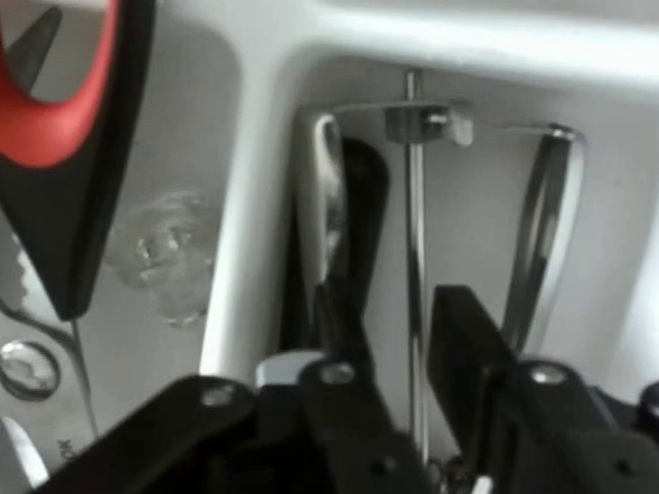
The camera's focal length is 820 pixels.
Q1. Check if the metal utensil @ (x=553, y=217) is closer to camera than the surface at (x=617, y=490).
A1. no

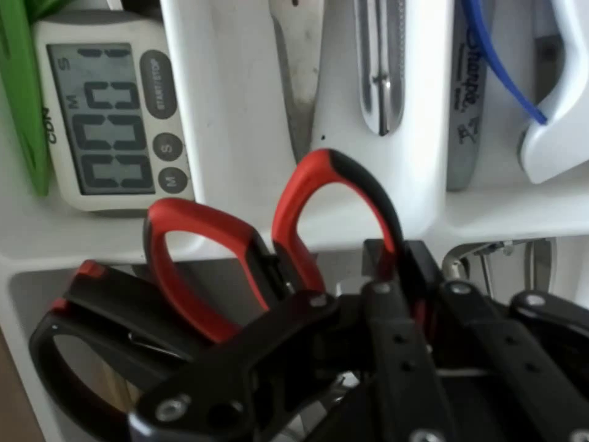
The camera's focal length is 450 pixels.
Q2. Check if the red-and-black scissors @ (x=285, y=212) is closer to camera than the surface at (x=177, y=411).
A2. no

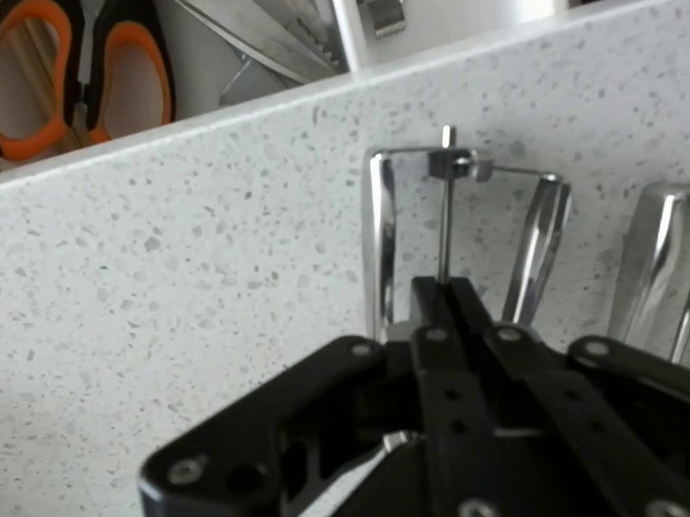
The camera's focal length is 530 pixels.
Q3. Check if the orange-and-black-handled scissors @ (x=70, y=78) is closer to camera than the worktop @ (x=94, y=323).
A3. no

